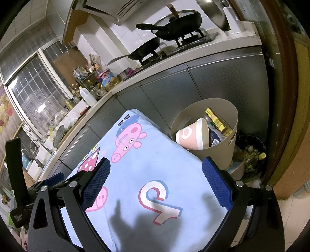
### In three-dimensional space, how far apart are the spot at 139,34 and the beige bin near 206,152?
1264 millimetres

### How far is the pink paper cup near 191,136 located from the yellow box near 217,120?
98 millimetres

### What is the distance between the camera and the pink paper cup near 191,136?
291 millimetres

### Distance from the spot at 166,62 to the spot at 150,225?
619 millimetres

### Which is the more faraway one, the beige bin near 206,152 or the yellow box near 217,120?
the yellow box

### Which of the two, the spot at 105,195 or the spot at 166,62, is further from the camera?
the spot at 166,62

